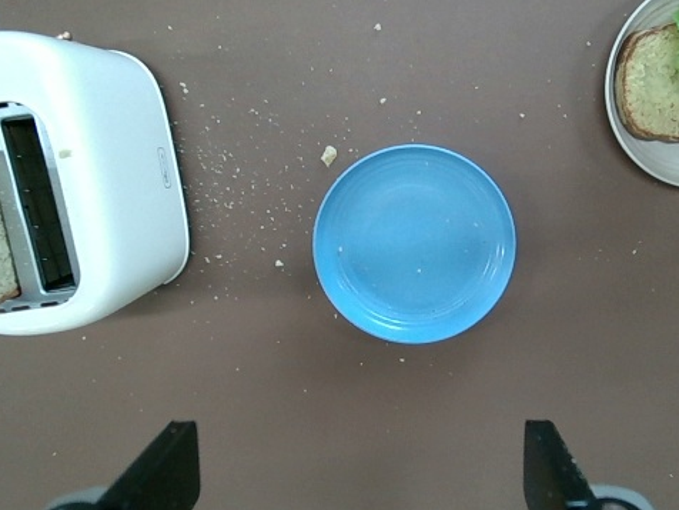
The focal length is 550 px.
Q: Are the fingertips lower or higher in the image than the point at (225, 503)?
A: Higher
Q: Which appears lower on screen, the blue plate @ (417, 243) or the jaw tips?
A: The jaw tips
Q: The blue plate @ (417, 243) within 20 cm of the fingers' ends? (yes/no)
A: No
